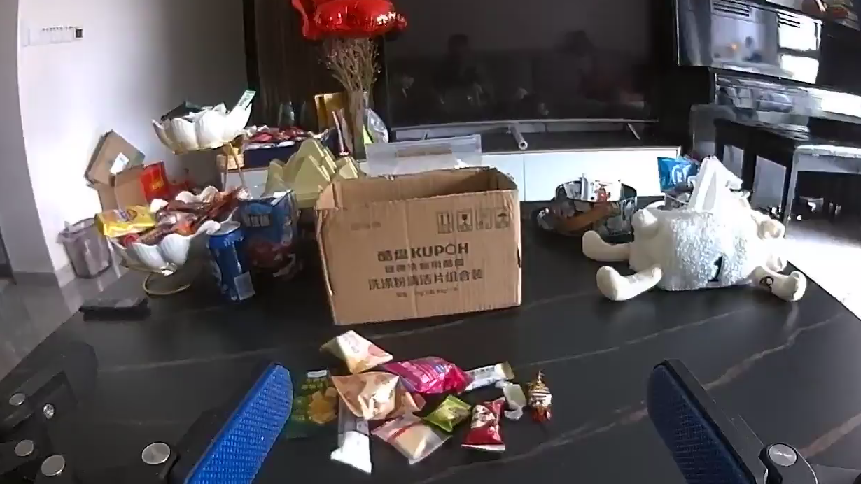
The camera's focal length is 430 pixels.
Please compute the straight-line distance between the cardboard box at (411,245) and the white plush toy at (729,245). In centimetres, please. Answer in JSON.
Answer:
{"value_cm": 42.1}
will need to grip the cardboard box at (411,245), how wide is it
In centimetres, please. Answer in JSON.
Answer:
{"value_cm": 22.7}
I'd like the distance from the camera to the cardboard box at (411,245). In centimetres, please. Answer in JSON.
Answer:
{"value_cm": 47.6}
